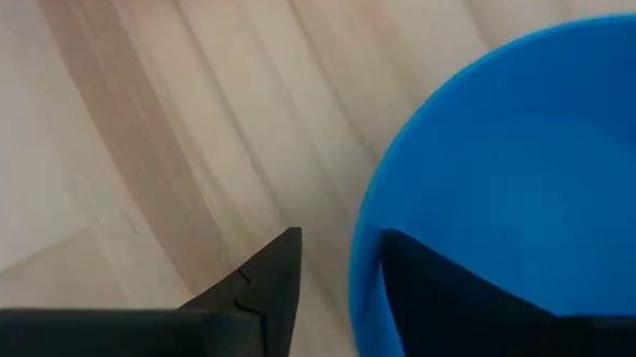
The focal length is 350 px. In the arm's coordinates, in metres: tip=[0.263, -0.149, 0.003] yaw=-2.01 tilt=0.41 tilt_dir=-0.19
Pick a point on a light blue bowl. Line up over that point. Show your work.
Light blue bowl: at (516, 181)
Where the gripper would land: (350, 240)
Offset right in the image ≈ 0.057 m
Offset up in the image ≈ 0.019 m
Image right, in the arm's axes = (cos(yaw), sin(yaw)) = (cos(-2.01), sin(-2.01)) = (-0.425, -0.905)
Image up, in the arm's axes = (-sin(yaw), cos(yaw)) = (0.905, -0.425)
Move = offset right * image right + offset up * image up = 0.057 * (-0.425, -0.905) + 0.019 * (0.905, -0.425) = (-0.007, -0.060) m
Target = tip + move = (0.263, -0.149) + (-0.007, -0.060) = (0.256, -0.209) m
Distance to move = sqrt((-0.007)^2 + (-0.060)^2) = 0.060 m
Lined up before moving (within 0.02 m)? 0.060 >= 0.02, so no
